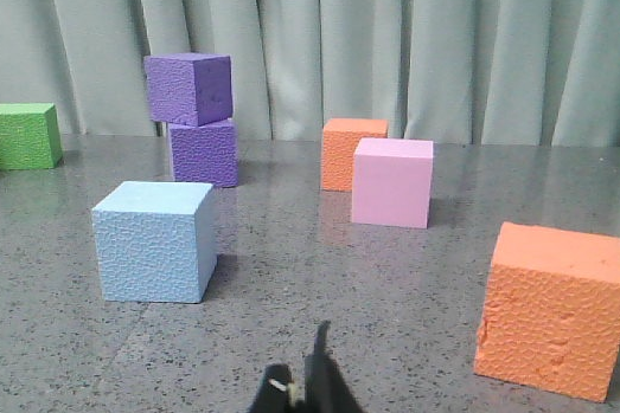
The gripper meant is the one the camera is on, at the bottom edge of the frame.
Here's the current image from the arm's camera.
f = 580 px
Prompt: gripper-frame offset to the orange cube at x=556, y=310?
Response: Right 11.1 centimetres, then down 4.1 centimetres, then forward 12.4 centimetres

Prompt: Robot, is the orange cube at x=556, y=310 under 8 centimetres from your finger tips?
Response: No

